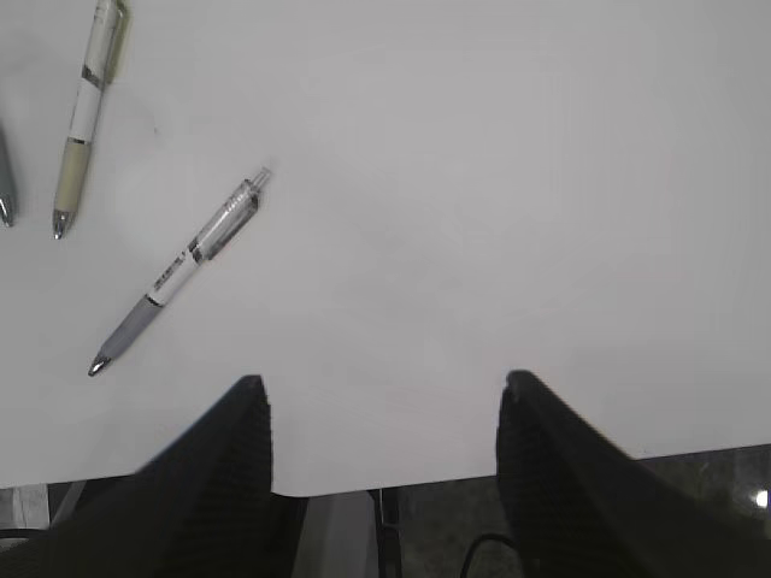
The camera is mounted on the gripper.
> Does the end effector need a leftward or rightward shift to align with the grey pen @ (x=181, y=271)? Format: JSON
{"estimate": "left"}
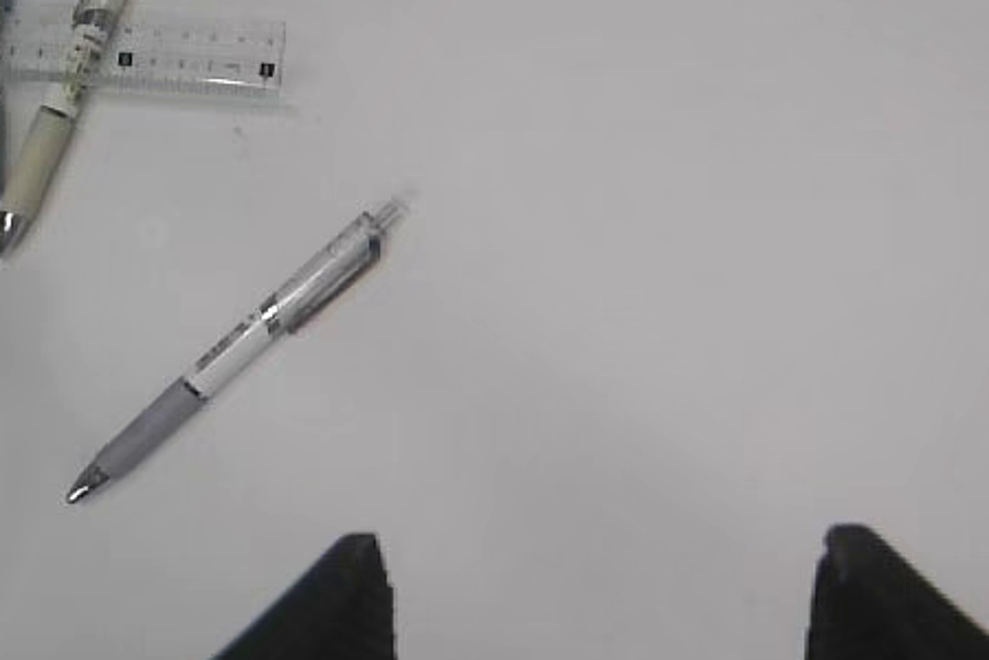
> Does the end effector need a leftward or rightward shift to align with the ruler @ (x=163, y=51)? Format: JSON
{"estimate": "left"}
